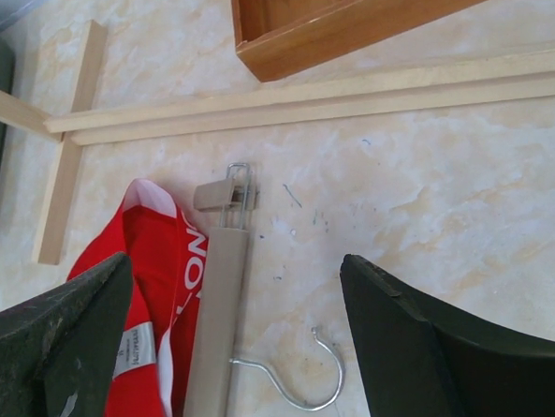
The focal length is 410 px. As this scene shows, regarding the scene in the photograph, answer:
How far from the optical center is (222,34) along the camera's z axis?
1.232 feet

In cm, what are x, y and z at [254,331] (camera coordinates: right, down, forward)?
(-1.7, 8.9, 29.5)

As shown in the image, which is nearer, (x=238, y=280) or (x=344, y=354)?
(x=344, y=354)

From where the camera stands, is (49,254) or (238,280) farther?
(49,254)

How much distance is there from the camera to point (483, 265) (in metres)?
0.24

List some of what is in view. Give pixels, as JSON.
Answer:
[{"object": "hanger", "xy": [214, 335]}]

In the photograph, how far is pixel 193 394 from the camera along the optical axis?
28.3 cm

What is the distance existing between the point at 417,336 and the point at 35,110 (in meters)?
0.41

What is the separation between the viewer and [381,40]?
0.30 m

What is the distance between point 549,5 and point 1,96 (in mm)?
427

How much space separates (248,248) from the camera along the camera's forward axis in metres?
0.31

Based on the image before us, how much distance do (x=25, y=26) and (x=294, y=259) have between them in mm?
523

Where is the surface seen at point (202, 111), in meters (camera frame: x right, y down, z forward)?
(-0.058, -0.075, 0.310)

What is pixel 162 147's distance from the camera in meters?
0.37

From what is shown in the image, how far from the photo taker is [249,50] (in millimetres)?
297

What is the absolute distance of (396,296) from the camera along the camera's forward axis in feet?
0.34

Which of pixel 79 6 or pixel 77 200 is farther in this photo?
pixel 79 6

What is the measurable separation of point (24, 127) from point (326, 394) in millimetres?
352
